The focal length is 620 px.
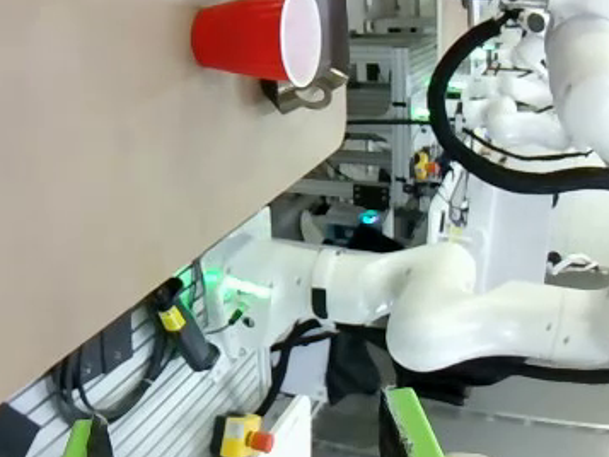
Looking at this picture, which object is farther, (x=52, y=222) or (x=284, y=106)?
(x=284, y=106)

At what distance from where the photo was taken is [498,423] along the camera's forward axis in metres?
3.957

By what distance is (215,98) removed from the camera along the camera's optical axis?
64.1cm

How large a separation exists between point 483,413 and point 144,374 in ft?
12.131

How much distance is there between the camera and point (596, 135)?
0.513 metres

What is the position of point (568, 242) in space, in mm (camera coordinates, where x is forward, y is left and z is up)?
(4367, -1990, -127)

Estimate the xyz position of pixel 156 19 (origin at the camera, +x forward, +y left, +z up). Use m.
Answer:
(0.522, 0.131, 0.188)

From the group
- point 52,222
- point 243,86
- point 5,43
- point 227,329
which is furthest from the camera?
point 227,329

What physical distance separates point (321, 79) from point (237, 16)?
0.316 meters

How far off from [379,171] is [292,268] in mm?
2072

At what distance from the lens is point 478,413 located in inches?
159.51

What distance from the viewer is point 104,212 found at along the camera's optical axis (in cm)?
49.7

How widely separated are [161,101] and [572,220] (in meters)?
4.312

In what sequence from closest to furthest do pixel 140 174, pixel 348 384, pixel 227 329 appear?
pixel 140 174 → pixel 227 329 → pixel 348 384

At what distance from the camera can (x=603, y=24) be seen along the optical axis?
513 mm

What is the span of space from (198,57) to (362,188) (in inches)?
98.20

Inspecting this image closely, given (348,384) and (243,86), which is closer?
(243,86)

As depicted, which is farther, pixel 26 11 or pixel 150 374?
pixel 150 374

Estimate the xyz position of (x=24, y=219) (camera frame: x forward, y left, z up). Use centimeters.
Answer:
(40.9, 19.8, 0.5)

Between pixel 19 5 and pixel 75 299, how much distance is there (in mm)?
237

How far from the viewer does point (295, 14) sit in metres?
0.570

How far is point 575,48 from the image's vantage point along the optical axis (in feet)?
1.689

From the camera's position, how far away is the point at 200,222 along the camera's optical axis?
65.2 centimetres
